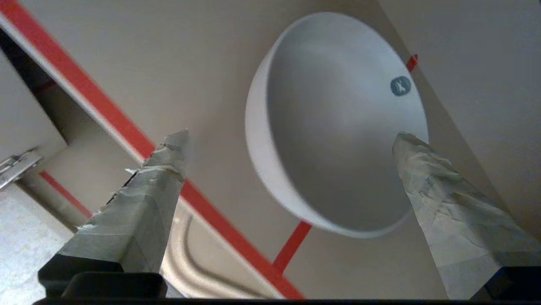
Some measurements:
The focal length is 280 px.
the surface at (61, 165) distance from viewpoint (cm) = 46.4
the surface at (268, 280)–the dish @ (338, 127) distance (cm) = 10.7
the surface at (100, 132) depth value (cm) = 50.3
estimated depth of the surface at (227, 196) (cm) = 16.2
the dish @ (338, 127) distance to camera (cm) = 17.9
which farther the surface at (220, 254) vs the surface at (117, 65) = surface at (220, 254)
